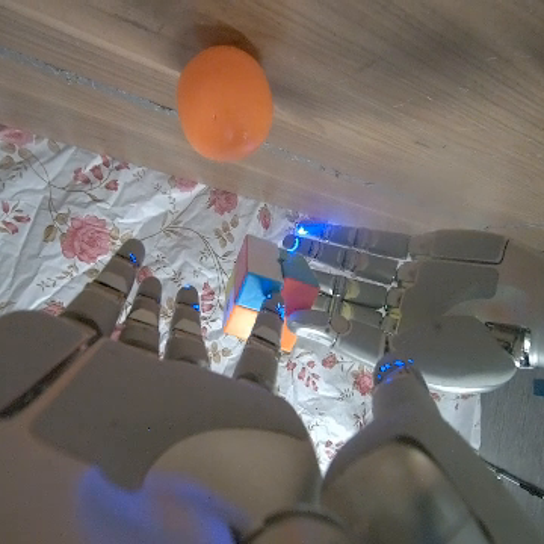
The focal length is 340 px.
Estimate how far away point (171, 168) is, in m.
0.591
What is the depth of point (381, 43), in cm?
22.3
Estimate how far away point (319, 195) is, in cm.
59.7
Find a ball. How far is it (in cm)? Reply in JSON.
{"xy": [224, 103], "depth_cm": 23.6}
